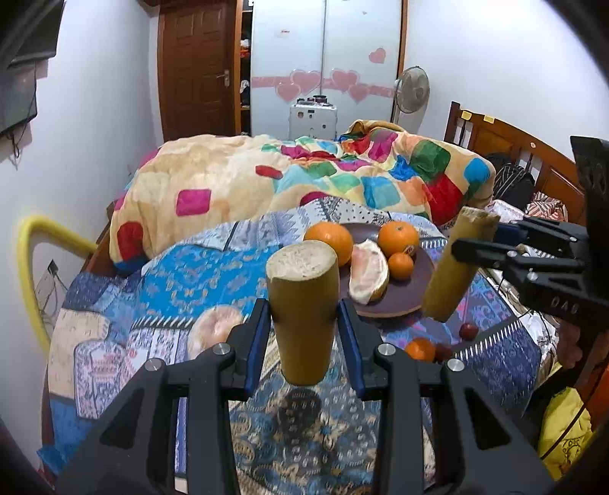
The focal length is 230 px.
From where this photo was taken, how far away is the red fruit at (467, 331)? About 224 millimeters
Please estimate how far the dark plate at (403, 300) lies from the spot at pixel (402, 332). About 43 millimeters
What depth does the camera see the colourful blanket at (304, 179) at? About 574 millimeters
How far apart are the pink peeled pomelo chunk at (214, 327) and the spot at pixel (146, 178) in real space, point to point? About 580 millimeters
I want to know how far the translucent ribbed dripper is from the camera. Not in this picture
